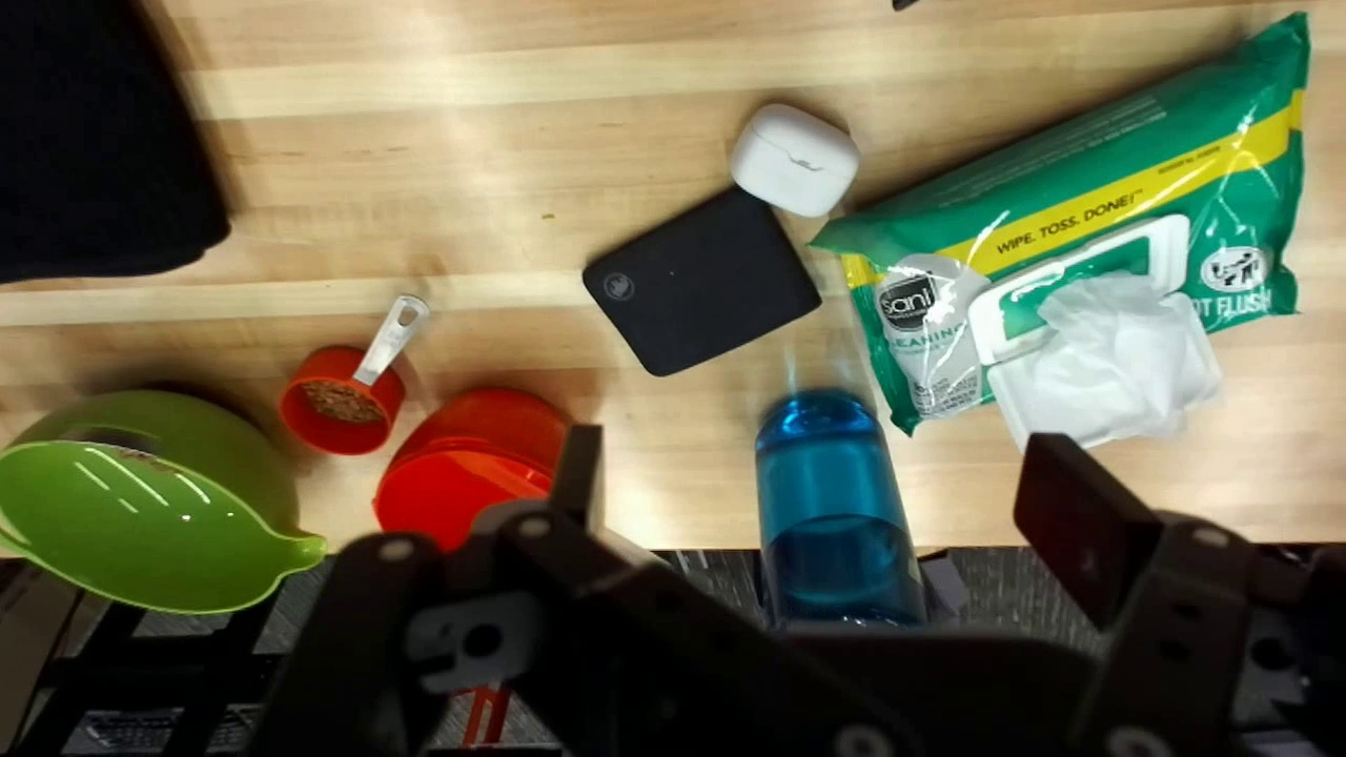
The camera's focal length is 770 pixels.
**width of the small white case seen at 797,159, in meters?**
0.063 meters

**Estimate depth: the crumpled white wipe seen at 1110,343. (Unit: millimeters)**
396 millimeters

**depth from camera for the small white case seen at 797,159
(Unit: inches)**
15.3 inches

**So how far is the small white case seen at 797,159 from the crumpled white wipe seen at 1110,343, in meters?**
0.187 meters

